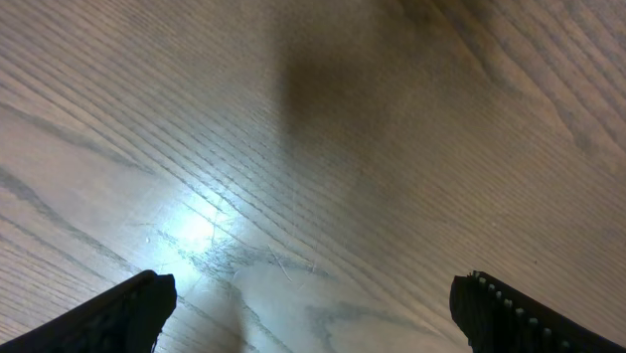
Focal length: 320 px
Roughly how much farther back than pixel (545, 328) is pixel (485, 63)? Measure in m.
0.155
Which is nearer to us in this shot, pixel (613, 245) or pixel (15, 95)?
pixel (15, 95)
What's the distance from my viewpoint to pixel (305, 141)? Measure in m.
0.222
